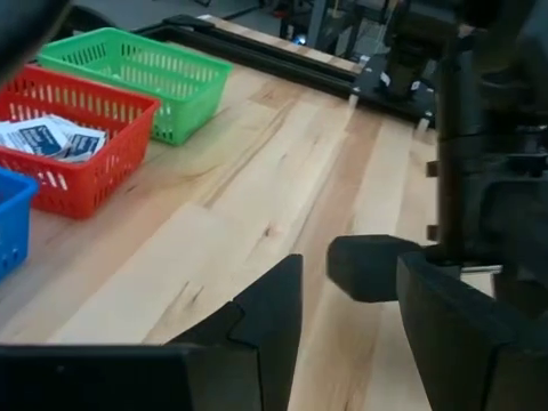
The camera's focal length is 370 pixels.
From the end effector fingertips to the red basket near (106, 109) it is 30.4cm.
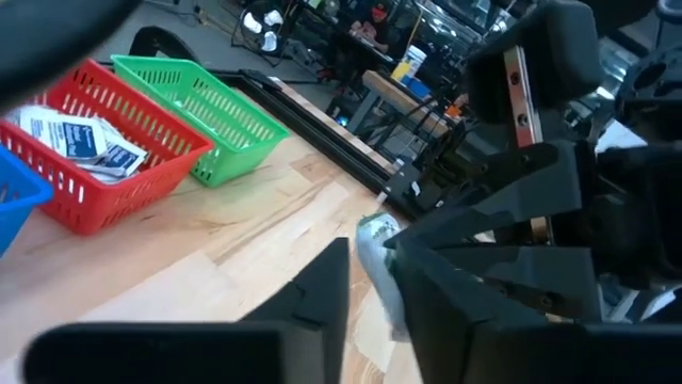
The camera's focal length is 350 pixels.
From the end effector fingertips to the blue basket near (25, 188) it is 18.3cm.
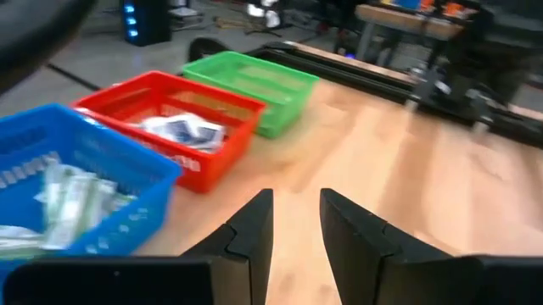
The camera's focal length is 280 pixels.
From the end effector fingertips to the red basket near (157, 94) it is 28.7cm.
